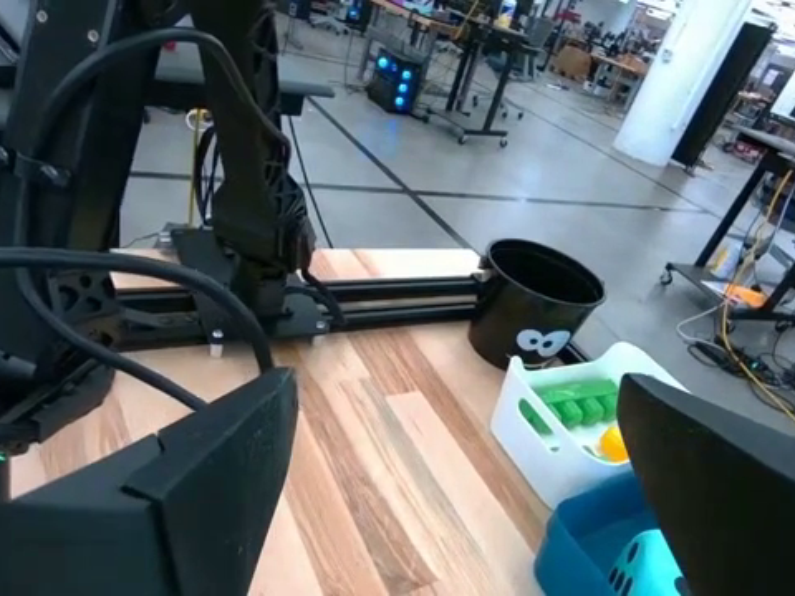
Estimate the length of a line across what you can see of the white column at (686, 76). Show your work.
Real size ≈ 58.1 cm
Endpoints: (654, 59), (707, 87)
Size in pixels = √((707 − 654)² + (87 − 59)²) = 60 px
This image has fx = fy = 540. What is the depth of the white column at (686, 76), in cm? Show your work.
Depth = focal length × real size ÷ size in pixels = 540 × 58.1 ÷ 60 = 522.9 cm
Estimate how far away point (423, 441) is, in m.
0.509
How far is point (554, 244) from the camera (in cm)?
354.6
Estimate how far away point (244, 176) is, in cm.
42.8
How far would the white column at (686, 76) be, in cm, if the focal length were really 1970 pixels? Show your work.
Depth = focal length × real size ÷ size in pixels = 1970 × 58.1 ÷ 60 = 1907.6 cm
